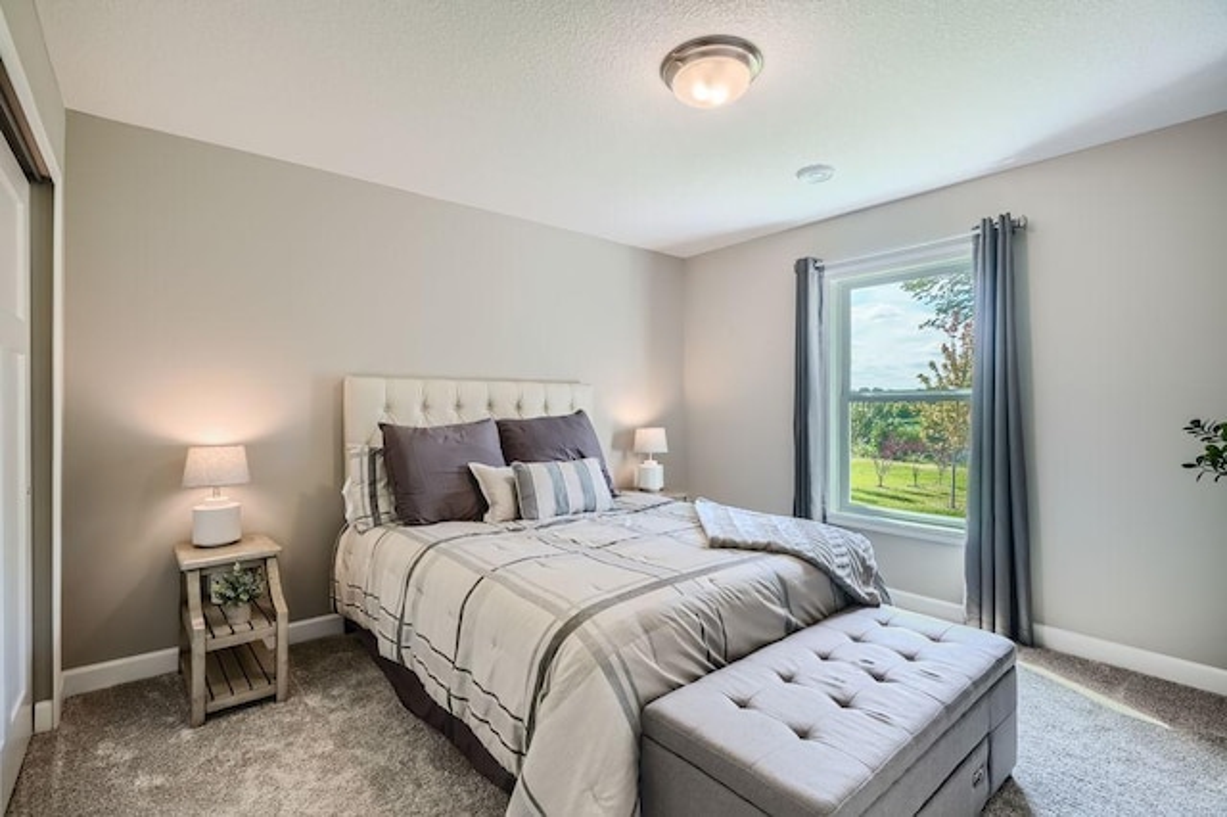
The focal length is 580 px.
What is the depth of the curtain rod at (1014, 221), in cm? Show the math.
Opposite edges: (970, 228), (1028, 227)
Actual size: about 29.1 cm
Apparent size = sqrt((1028 - 970)^2 + (228 - 227)^2) = 58 px
Depth = focal length * actual size / apparent size = 580 * 29.1 / 58 = 291.0 cm
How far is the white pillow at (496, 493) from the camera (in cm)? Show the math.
Opposite edges: (492, 465), (492, 523)
Actual size: about 27.9 cm
Apparent size = 523 - 465 = 58 px
Depth = focal length * actual size / apparent size = 580 * 27.9 / 58 = 279.0 cm
